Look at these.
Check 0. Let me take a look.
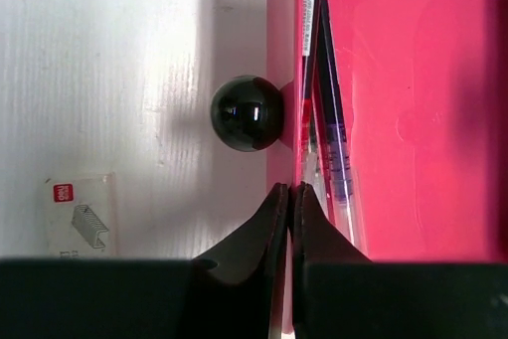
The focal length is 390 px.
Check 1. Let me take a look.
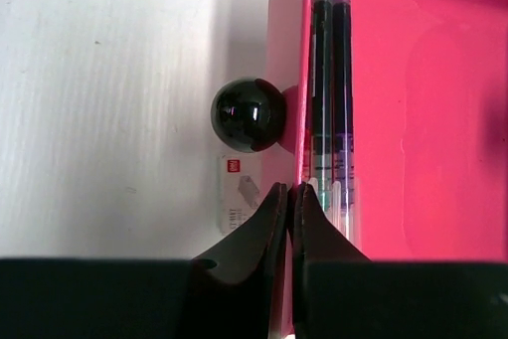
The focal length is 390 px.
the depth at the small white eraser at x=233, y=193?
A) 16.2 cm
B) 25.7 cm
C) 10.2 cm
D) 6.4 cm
B) 25.7 cm

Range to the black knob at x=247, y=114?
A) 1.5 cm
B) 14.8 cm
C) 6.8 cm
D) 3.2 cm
B) 14.8 cm

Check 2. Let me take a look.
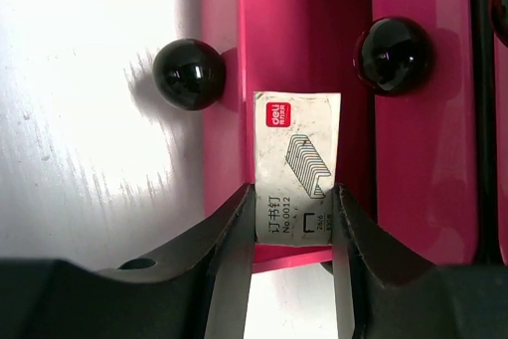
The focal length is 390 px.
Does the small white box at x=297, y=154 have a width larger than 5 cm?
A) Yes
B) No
B) No

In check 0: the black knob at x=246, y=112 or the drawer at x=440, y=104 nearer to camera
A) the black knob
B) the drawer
A) the black knob

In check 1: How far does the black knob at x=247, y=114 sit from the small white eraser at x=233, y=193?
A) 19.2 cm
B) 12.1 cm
B) 12.1 cm

